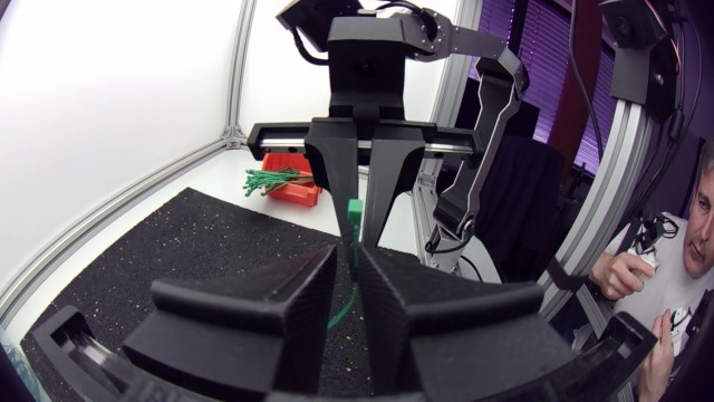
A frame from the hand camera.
### distance the surface at (319, 154) and the surface at (199, 111)
Answer in inches.
29.2

### If I'm looking through this camera, how far away is the surface at (444, 96)? Answer in inches.
27.9

### How much further from the lens than the surface at (319, 154) is the surface at (146, 223)? Answer in inches.
10.1

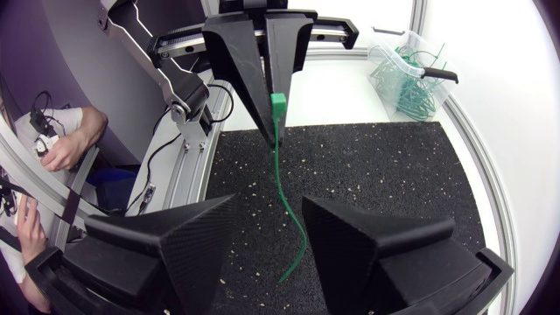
### distance the surface at (116, 146) and the surface at (326, 107)
Answer in inches.
58.1

### If I'm looking through this camera, how far away is the surface at (227, 153)? Answer in inches.
16.8

### How much further from the lens than the surface at (323, 31) is the surface at (116, 146)? Answer in inches.
40.8

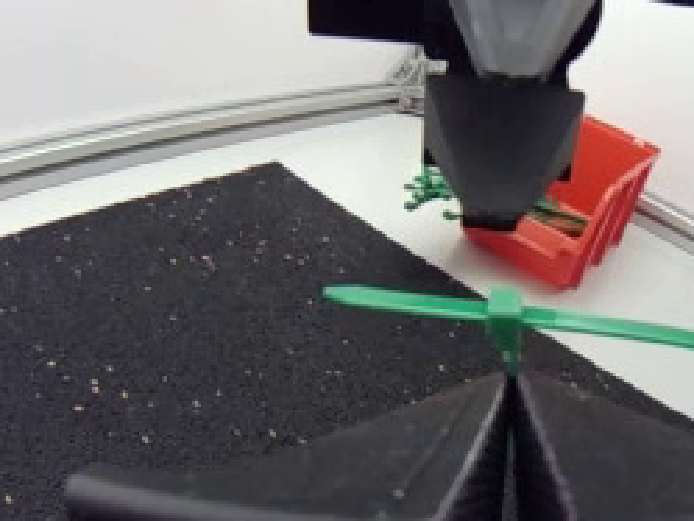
### distance the surface at (96, 377) and the surface at (631, 243)
Answer in inches.
24.4

### If I'm looking through this camera, how far away is the surface at (96, 377)? Answer in inches.
15.2

